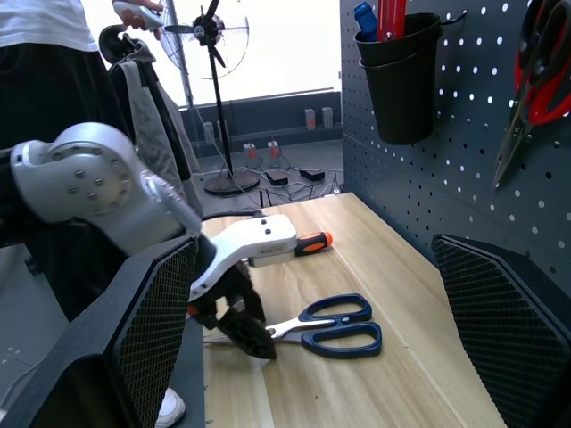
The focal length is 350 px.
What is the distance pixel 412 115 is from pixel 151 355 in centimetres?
35.6

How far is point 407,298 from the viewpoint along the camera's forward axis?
395 mm

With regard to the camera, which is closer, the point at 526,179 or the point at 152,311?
the point at 152,311

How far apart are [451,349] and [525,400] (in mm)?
296

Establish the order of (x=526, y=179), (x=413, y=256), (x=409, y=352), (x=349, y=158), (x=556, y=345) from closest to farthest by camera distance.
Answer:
(x=556, y=345), (x=526, y=179), (x=409, y=352), (x=413, y=256), (x=349, y=158)

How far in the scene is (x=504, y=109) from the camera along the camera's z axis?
29.3cm

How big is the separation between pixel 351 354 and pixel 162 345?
0.288 meters

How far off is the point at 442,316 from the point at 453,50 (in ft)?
0.879

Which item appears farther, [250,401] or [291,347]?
[291,347]

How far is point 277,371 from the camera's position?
1.067 feet

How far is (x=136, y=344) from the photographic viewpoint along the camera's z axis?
0.065m

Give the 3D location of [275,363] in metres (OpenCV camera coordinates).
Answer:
(-0.006, 0.143, 0.334)

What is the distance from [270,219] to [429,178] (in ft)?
0.735

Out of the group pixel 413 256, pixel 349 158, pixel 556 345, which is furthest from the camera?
pixel 349 158

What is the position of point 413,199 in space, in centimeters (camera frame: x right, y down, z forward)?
(17.9, -1.9, 47.5)

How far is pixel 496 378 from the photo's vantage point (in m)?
0.076

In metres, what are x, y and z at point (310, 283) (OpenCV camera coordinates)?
(0.037, 0.087, 0.440)

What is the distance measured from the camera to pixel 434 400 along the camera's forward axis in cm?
28.2

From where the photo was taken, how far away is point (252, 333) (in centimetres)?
31.5

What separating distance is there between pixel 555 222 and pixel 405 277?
186mm

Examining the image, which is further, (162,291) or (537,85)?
(537,85)

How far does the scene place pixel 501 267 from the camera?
0.074m

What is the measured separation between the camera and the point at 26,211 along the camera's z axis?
22.5cm
